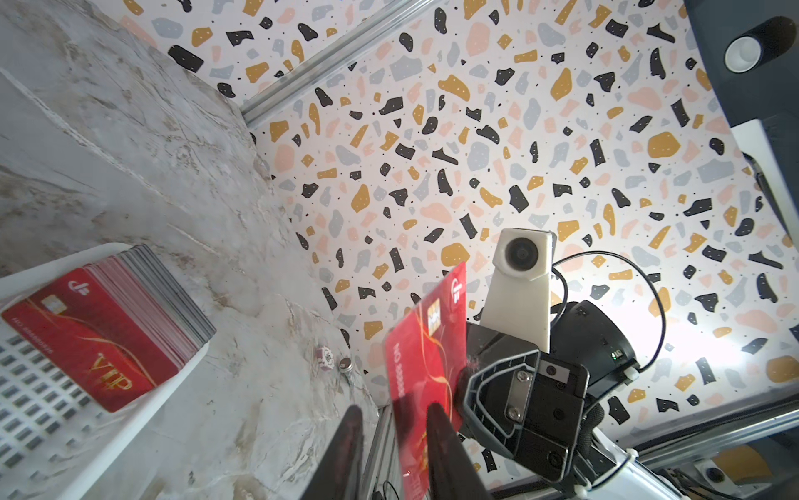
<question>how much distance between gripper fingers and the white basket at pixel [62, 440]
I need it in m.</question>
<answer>around 0.226m</answer>
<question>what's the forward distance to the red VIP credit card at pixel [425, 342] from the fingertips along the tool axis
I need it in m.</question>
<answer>around 0.012m</answer>
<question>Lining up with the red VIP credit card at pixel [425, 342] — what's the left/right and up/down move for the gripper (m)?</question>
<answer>0.011m right, 0.021m up</answer>
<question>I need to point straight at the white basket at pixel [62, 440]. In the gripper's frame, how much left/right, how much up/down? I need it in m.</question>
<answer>0.206m left, 0.083m down</answer>
